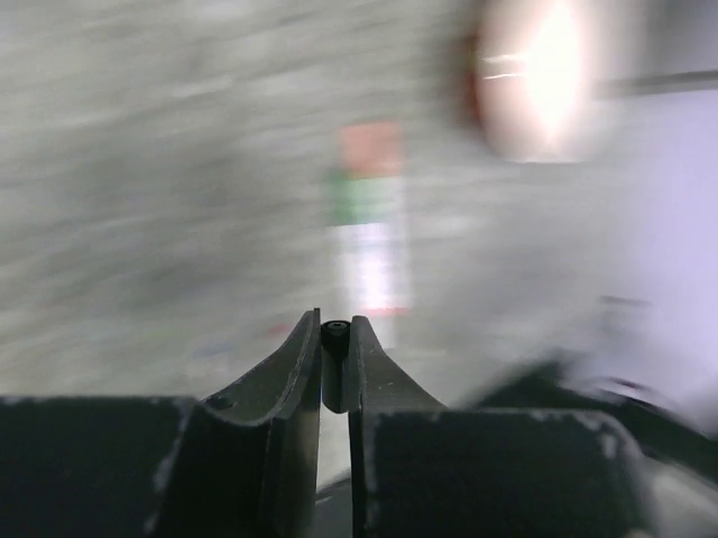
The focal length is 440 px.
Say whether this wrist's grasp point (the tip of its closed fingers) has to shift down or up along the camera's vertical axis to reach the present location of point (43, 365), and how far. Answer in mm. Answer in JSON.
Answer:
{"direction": "down", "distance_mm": 20}

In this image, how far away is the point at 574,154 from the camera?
410 millimetres

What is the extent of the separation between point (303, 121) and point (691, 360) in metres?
0.677

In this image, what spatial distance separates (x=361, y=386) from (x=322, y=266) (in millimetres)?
169

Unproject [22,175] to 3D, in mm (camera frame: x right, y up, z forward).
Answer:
(-119, 34, 154)

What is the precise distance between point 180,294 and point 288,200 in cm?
7.1

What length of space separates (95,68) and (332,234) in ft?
0.438

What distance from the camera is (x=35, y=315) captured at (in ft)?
0.549

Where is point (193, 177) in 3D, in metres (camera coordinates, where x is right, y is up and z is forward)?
(-0.072, 0.041, 0.192)

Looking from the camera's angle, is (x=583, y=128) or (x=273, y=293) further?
(x=583, y=128)

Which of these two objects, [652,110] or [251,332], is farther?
[652,110]

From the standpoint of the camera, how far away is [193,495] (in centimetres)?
3.2

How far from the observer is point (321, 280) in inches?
9.97

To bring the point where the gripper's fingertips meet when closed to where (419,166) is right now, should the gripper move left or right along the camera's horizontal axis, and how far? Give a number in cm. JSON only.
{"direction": "right", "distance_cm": 4.5}

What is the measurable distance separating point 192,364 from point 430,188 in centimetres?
18.1

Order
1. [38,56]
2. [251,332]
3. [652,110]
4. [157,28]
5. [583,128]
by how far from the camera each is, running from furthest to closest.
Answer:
[652,110] → [583,128] → [251,332] → [157,28] → [38,56]

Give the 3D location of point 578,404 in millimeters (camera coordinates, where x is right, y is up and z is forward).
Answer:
(230, -138, 453)

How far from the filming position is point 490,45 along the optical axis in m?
0.270

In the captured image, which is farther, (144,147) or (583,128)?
(583,128)

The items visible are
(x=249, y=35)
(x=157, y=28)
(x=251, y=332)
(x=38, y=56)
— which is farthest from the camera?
(x=251, y=332)

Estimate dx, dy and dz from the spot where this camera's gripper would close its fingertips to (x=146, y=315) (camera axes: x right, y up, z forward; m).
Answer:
(-0.088, -0.002, 0.045)

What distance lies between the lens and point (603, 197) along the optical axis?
1.563ft

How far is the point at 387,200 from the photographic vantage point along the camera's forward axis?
0.269 m

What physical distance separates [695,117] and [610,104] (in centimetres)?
23.0

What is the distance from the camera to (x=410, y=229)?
29.0 cm

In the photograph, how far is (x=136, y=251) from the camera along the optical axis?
185 mm

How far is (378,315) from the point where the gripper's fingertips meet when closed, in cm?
14.3
